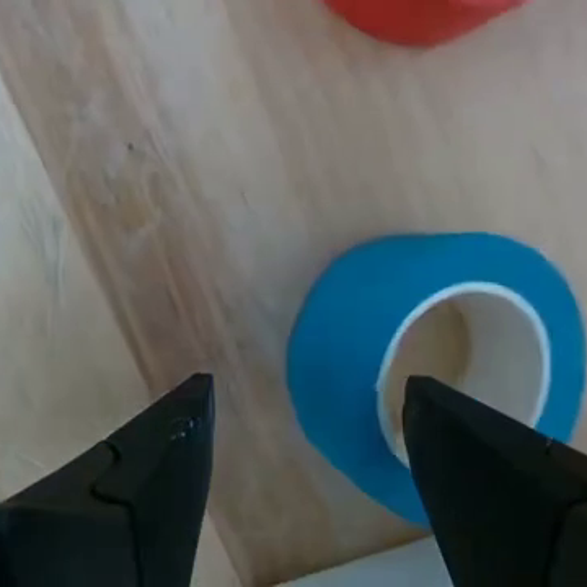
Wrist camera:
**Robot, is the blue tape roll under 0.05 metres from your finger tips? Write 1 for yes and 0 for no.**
1

